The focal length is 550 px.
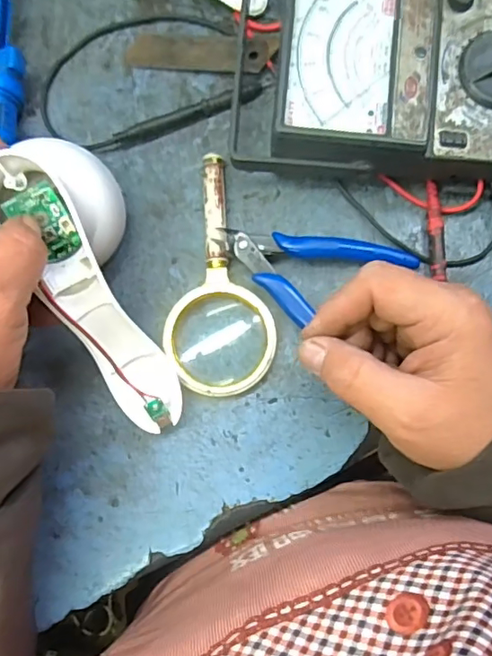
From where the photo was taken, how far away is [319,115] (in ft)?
1.063

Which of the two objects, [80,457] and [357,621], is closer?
[357,621]

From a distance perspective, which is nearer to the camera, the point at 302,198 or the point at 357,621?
the point at 357,621

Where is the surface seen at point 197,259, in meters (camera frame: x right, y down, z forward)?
(-0.031, -0.043, 0.361)

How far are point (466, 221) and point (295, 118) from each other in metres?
0.126

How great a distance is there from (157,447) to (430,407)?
6.79 inches

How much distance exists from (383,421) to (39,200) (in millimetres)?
211

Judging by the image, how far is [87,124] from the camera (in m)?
0.385

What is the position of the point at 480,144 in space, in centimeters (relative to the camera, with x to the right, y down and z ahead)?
(13.5, -10.4, 31.9)

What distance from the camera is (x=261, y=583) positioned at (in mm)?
249

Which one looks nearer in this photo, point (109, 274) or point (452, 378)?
point (452, 378)

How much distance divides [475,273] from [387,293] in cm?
12.8

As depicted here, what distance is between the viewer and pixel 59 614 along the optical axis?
0.324 meters

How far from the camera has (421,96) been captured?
31.4 cm

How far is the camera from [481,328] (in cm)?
24.1

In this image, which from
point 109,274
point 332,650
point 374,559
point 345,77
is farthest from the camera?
point 109,274

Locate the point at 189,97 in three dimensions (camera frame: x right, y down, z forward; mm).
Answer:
(-36, -149, 380)

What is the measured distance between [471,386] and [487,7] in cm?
23.5

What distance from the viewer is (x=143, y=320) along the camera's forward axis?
35.4 cm

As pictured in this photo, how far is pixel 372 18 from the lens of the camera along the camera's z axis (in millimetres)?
333

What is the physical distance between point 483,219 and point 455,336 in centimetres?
14.5

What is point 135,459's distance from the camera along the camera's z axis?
33.8 cm

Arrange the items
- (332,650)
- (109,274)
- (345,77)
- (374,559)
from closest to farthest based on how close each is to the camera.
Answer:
(332,650)
(374,559)
(345,77)
(109,274)
